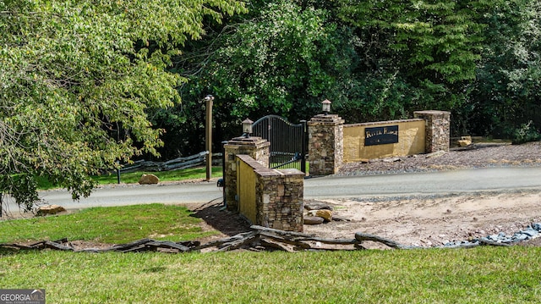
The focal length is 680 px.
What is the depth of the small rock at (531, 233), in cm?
1263.3
